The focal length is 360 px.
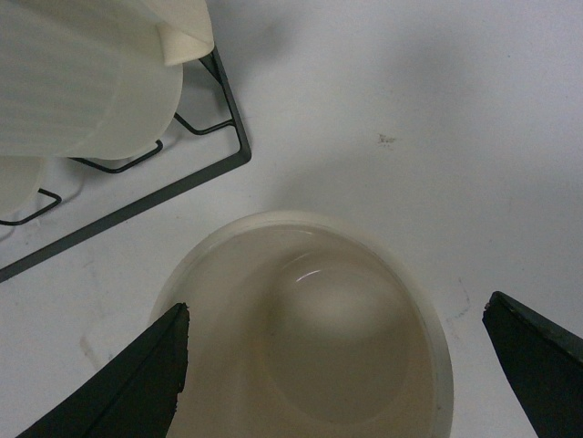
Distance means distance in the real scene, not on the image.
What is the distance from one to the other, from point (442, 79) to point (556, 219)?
0.092 m

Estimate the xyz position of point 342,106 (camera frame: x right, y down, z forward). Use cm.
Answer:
(3.0, -6.8, 21.1)

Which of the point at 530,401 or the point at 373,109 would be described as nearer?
the point at 530,401

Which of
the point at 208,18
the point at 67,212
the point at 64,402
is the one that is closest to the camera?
the point at 64,402

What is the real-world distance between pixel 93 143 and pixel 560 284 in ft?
0.681

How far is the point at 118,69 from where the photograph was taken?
0.126 meters

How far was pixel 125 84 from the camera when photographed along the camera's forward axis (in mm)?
132

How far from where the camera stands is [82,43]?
10.9 cm

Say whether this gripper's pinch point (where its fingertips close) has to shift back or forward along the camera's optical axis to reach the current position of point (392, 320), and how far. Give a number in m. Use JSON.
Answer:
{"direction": "forward", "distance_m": 0.074}

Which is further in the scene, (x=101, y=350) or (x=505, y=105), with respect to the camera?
(x=101, y=350)

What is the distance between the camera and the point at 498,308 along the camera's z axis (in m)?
0.094

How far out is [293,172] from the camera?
0.695 feet

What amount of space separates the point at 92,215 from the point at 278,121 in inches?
5.67

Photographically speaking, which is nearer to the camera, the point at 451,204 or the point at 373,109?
the point at 451,204

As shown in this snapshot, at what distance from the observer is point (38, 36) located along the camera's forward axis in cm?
9.6

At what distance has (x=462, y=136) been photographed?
0.187 meters

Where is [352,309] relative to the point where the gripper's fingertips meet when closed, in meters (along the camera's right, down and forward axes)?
(0.022, 0.021, 0.082)

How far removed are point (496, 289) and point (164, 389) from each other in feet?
0.493

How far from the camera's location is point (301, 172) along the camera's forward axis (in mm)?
210

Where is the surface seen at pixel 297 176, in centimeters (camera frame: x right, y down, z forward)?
(0.3, -2.7, 21.0)

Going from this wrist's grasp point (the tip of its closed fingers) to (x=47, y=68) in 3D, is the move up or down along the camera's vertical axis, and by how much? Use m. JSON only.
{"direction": "up", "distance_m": 0.066}

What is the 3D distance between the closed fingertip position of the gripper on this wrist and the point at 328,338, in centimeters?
9.0

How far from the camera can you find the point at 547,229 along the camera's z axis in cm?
16.7

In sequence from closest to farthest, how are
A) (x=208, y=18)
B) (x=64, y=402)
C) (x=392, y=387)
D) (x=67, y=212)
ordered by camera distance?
(x=64, y=402), (x=208, y=18), (x=392, y=387), (x=67, y=212)

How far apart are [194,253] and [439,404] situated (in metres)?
0.084

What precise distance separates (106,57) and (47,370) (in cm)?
21.2

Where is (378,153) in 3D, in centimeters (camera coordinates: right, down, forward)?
(4.7, -3.8, 19.9)
